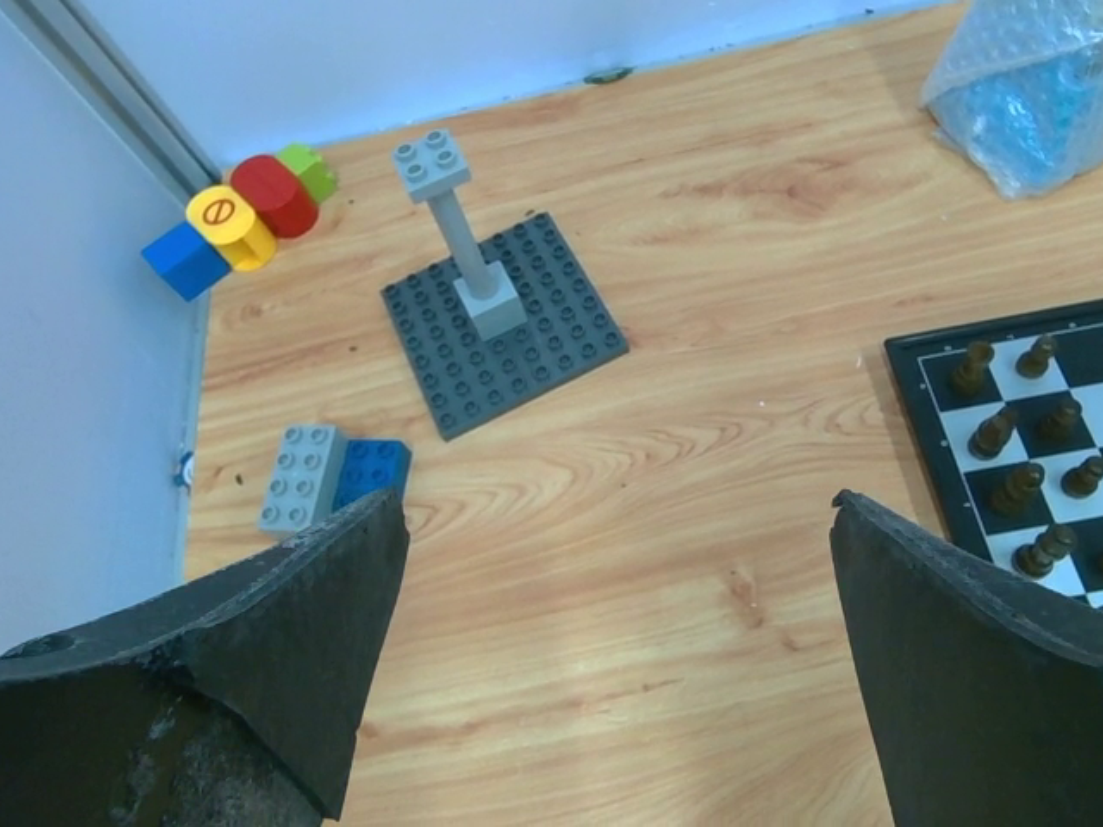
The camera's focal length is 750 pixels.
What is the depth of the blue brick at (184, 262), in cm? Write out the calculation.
Physical size ≈ 3.9 cm
Edge pixels: (166, 281), (206, 241)
Size in the image = √((206 − 166)² + (281 − 241)²) = 57 px
Depth = focal length × physical size ÷ size in the image = 750 × 3.9 ÷ 57 = 51.3 cm
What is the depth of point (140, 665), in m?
0.07
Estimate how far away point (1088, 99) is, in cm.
43.3
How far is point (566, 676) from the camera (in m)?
0.39
